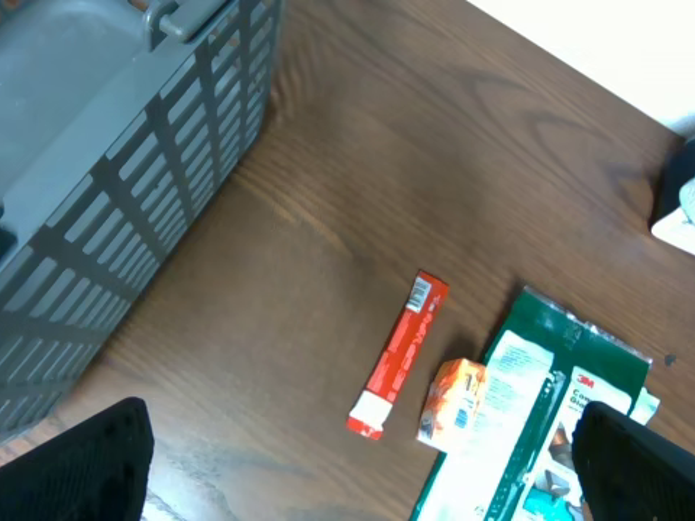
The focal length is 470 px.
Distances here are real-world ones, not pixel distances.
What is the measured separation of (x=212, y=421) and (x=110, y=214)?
22.0cm

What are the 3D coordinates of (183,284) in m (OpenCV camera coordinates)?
(-0.144, 0.021, 0.420)

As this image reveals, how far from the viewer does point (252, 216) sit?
44.5cm

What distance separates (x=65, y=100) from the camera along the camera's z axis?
17.11 inches

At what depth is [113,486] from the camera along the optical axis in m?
0.084

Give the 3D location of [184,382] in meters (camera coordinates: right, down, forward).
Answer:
(-0.137, 0.103, 0.400)

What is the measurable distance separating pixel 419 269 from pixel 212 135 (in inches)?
9.19

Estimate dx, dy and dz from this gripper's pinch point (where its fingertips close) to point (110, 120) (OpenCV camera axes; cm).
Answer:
(-10.4, -9.4, 11.0)

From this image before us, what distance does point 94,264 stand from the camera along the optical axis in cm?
26.1

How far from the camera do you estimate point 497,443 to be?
0.401 metres

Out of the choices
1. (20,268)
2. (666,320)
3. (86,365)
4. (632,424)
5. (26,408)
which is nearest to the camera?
(632,424)

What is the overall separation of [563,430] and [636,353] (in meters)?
0.109

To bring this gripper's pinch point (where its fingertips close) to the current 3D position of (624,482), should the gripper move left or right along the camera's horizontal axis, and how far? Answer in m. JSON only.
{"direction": "right", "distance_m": 0.043}

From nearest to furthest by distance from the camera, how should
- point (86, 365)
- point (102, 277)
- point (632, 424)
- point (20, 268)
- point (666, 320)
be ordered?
point (632, 424) < point (20, 268) < point (102, 277) < point (86, 365) < point (666, 320)

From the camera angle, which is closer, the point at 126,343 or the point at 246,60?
the point at 246,60

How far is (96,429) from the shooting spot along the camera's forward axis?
79 mm

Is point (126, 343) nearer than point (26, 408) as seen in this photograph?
No

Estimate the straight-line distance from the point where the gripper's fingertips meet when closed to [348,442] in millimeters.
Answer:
335

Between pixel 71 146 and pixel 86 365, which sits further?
pixel 86 365

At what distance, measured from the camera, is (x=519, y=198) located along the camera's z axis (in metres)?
0.493

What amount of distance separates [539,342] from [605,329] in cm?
10.3

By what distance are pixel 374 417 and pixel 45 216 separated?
0.304 m

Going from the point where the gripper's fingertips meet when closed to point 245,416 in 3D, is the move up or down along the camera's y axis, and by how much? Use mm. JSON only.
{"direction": "down", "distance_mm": 98}

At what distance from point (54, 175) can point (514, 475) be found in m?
0.394

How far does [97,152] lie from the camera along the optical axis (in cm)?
20.1

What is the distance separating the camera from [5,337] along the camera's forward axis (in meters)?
0.220

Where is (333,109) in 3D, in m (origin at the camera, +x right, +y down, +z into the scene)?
(-0.014, -0.156, 0.487)
